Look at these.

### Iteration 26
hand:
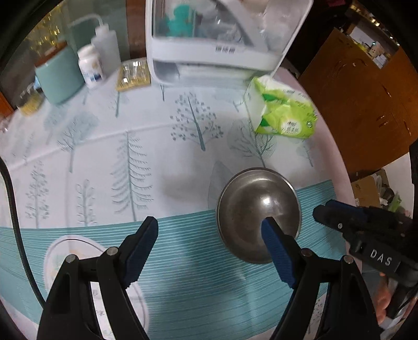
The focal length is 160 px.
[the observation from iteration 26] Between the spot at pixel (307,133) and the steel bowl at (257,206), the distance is 7.7 in.

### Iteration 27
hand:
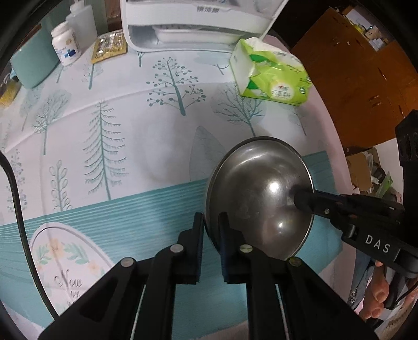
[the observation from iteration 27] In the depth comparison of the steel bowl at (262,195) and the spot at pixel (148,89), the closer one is the steel bowl at (262,195).
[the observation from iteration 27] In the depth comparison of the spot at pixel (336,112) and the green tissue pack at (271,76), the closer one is the green tissue pack at (271,76).
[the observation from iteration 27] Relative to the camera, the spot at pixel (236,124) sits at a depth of 8.5 in.
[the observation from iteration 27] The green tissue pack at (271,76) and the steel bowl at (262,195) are 7.3 in apart.
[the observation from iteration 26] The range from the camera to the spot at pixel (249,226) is 6.9 in.
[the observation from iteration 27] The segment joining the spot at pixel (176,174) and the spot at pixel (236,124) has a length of 4.3 in.
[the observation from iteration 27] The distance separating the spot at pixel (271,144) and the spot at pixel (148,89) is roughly 7.2 in.
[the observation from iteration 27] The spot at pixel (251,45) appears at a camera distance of 6.9 in.
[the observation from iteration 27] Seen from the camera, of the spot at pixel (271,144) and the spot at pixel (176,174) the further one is the spot at pixel (176,174).
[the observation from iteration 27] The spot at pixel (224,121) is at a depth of 8.4 in.
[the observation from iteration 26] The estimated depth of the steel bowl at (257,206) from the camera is 7.4 in.
